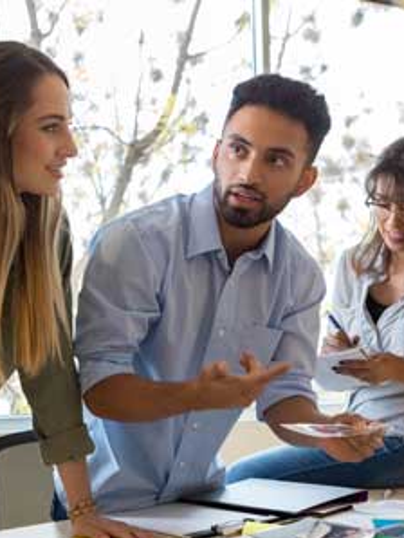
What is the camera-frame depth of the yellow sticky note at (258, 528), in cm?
166.2
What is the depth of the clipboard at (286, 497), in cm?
193.9
